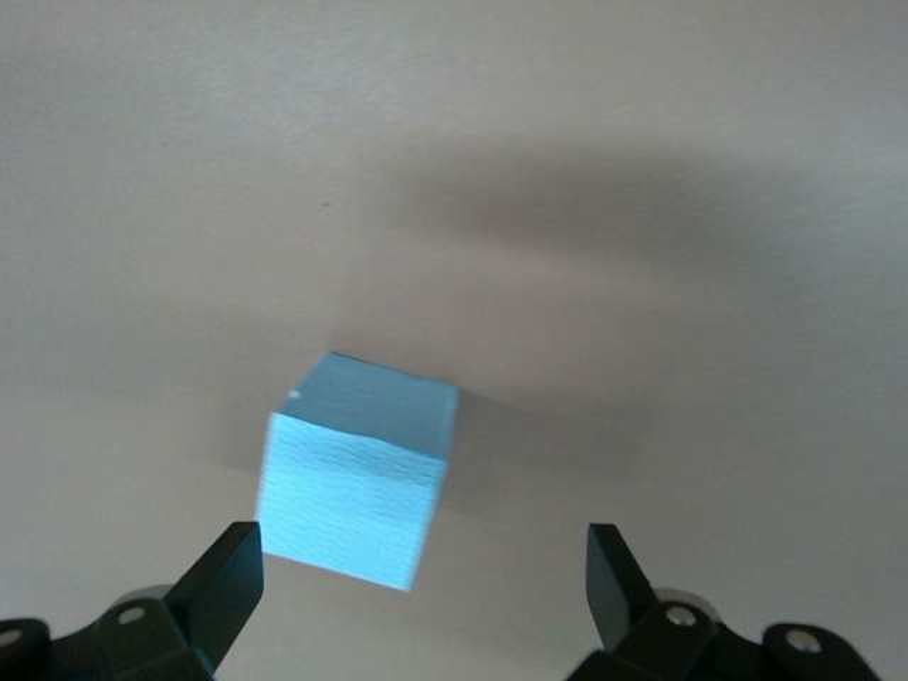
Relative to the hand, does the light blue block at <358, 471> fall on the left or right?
left
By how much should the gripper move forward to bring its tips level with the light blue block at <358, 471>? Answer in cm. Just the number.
2.0
